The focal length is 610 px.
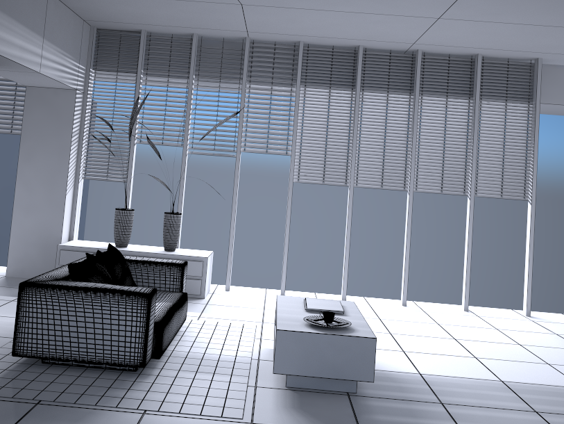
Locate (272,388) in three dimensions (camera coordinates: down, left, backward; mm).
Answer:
(1134, 62, -4164)

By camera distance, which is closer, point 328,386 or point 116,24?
point 328,386

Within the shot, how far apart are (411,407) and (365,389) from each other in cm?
36

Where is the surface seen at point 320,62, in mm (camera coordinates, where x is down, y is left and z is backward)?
(-1826, -481, -7379)

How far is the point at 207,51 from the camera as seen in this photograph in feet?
24.2

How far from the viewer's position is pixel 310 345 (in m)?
4.09

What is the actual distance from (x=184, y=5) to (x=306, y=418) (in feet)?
13.7

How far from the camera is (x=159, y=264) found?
5.47m

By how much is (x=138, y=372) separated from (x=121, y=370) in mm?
121

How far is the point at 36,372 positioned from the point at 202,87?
5217 mm

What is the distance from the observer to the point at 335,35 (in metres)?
6.85

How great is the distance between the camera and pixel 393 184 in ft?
24.6

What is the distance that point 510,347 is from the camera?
5838 mm

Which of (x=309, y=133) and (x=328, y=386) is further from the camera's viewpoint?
(x=309, y=133)

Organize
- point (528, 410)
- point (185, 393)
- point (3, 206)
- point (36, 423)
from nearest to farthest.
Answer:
point (36, 423) < point (185, 393) < point (528, 410) < point (3, 206)

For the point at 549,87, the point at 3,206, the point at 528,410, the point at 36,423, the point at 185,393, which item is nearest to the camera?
the point at 36,423

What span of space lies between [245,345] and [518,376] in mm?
2125

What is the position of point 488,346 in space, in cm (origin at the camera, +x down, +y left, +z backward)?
(120, -187, -582)

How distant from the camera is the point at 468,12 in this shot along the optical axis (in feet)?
18.5

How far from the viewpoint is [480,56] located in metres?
7.28

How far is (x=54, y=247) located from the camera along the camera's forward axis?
7.10 metres

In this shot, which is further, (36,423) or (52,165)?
(52,165)

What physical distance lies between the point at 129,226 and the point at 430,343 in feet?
11.4
